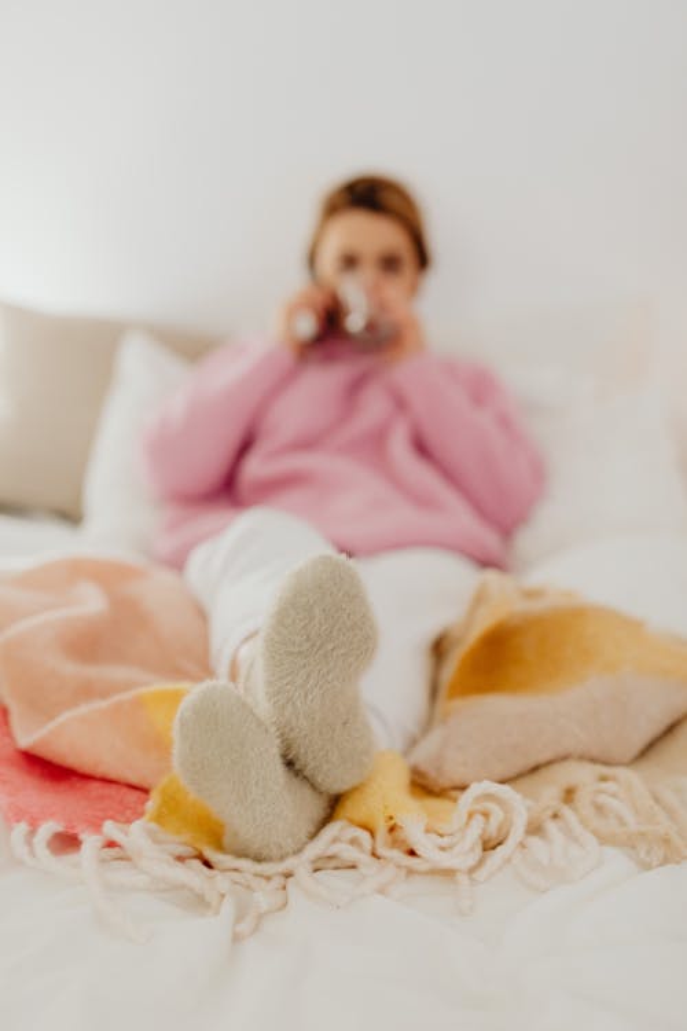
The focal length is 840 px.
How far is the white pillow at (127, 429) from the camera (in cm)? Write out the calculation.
Endpoints: (154, 339), (112, 553)
Real size ≈ 30.4 cm
Size in pixels = √((154 - 112)² + (553 - 339)²) = 218 px
Depth = focal length · real size / size in pixels = 840 · 30.4 / 218 = 117.1 cm
